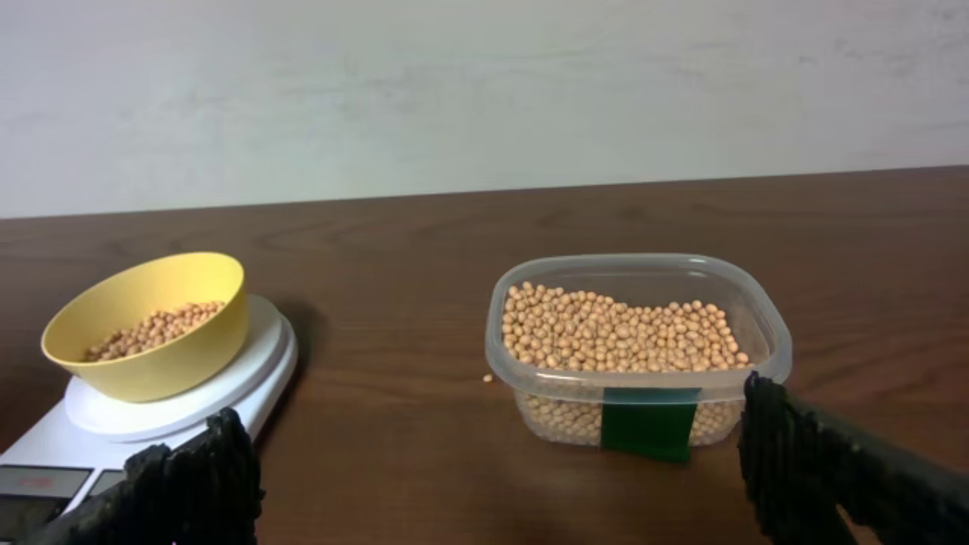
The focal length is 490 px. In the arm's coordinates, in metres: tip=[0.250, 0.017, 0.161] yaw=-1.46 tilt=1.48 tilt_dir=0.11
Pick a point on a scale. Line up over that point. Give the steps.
Scale: at (62, 464)
Where the gripper would land: below the image
Error right in the image ≈ -0.262 m
Error up in the image ≈ 0.130 m
Image right, in the arm's axes = (cos(yaw), sin(yaw)) = (cos(-1.46), sin(-1.46)) = (0.111, -0.994)
Image up, in the arm's axes = (-sin(yaw), cos(yaw)) = (0.994, 0.111)
Move = error right × image right + error up × image up = -0.262 × (0.111, -0.994) + 0.130 × (0.994, 0.111) = (0.100, 0.275) m
Goal = tip + move = (0.250, 0.017) + (0.100, 0.275) = (0.350, 0.292) m
Distance to move = √(0.100² + 0.275²) = 0.293 m
Lined up to begin with (within 0.02 m)? 0.293 ≥ 0.02, so no
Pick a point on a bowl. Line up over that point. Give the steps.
Bowl: at (200, 277)
Where the gripper would land: below the image
Error right in the image ≈ -0.219 m
Error up in the image ≈ 0.252 m
Image right, in the arm's axes = (cos(yaw), sin(yaw)) = (cos(-1.46), sin(-1.46)) = (0.111, -0.994)
Image up, in the arm's axes = (-sin(yaw), cos(yaw)) = (0.994, 0.111)
Move = error right × image right + error up × image up = -0.219 × (0.111, -0.994) + 0.252 × (0.994, 0.111) = (0.226, 0.246) m
Goal = tip + move = (0.250, 0.017) + (0.226, 0.246) = (0.476, 0.263) m
Distance to move = √(0.226² + 0.246²) = 0.334 m
Lined up to begin with (within 0.02 m)? 0.334 ≥ 0.02, so no
